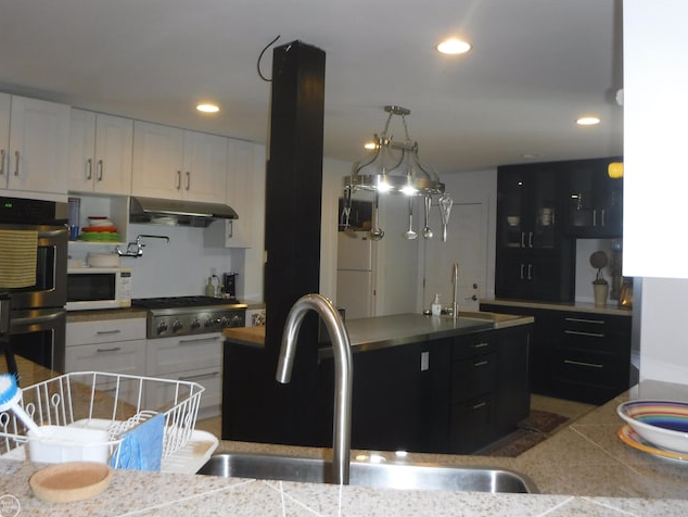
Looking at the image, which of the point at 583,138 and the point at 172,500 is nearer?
the point at 172,500

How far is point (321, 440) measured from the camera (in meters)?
2.57

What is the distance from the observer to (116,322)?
374 cm

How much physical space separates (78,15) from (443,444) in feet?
9.46

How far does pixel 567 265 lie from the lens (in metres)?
5.44

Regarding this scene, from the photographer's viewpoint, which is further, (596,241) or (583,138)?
(596,241)

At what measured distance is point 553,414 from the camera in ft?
15.1

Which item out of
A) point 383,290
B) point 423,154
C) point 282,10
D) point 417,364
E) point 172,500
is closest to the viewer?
point 172,500

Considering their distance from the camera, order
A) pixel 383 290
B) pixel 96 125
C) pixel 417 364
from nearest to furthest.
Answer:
pixel 417 364 → pixel 96 125 → pixel 383 290

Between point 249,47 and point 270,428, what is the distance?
180cm

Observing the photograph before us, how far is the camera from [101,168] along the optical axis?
3838 millimetres

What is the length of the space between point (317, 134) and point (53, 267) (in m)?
2.04

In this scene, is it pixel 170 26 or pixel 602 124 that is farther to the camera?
pixel 602 124

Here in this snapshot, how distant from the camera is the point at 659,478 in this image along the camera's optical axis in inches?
44.1

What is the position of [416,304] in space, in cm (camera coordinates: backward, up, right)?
(-660, -56, 87)

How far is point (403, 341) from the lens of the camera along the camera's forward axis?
9.61 feet

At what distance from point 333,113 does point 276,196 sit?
1.44m

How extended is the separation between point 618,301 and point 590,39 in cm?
352

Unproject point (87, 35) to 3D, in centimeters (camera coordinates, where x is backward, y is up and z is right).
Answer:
(-247, 101, -116)

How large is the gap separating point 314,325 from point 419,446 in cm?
115

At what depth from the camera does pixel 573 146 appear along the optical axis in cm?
463

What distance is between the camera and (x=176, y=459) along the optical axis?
99 cm

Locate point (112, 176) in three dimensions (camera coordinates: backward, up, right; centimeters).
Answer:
(-390, 59, -166)
